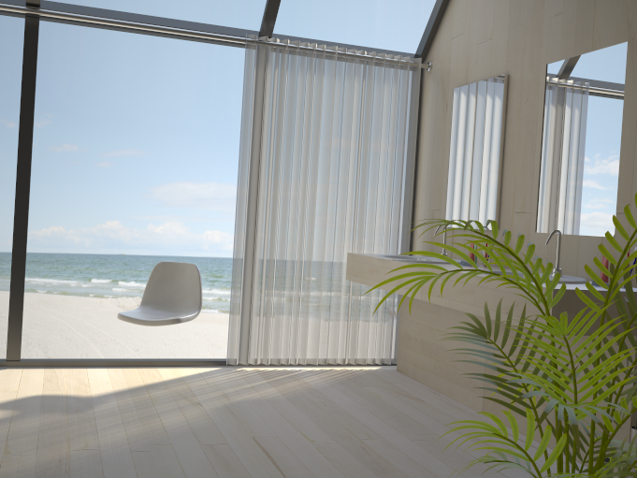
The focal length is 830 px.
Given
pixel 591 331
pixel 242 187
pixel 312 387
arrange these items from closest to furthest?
1. pixel 591 331
2. pixel 312 387
3. pixel 242 187

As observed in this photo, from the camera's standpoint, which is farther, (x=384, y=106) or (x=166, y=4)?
(x=166, y=4)

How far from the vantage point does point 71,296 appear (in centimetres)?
1499

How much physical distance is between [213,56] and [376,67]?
10347mm

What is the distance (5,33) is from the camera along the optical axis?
47.4 ft

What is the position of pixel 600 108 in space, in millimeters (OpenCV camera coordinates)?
(1291, -601, 3711)

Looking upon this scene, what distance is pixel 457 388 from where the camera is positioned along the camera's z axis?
182 inches

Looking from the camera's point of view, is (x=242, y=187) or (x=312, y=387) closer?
(x=312, y=387)

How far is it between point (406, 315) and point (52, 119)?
434 inches

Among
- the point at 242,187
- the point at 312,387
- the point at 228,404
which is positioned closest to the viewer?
the point at 228,404

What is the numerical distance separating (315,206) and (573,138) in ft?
6.33

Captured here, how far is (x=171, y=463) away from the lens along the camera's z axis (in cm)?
326

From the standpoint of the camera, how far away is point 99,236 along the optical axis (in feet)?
49.5

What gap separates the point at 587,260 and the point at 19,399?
283cm

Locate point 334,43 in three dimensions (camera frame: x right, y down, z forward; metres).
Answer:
(0.11, -1.30, 5.52)

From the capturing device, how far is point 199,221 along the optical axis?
607 inches

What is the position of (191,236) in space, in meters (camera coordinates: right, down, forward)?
(-2.32, -0.05, 15.39)

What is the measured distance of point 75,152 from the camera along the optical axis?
48.9 ft

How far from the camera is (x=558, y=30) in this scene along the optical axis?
4.07m

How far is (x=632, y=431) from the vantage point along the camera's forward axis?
9.68ft

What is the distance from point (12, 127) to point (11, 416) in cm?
1167

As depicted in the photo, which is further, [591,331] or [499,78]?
[499,78]

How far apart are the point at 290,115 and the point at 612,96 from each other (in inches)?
88.6
